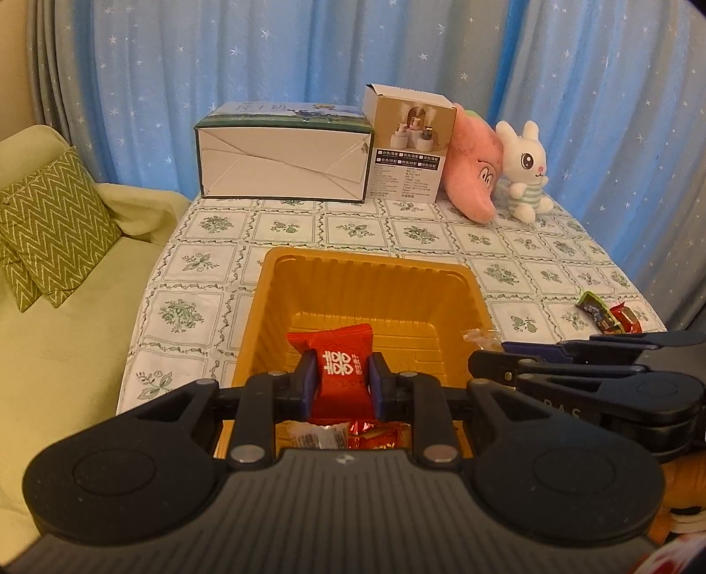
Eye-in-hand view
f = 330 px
Q1. camera-to-point <232, 207> minus camera-to-shiny red foil snack packet @ <342, 367>? Roughly is fine.
A1. 0.35 meters.

Q2. camera-to-point <114, 307> minus camera-to-point <318, 207>? Roughly is fine.
A2. 0.21 meters.

Q3. camera-to-point <222, 16> minus camera-to-point <212, 395>? Roughly is fine.
A3. 0.51 meters.

Q4. Estimate the camera's range to point <475, 207>. Roughly is fine.
A4. 0.52 meters.

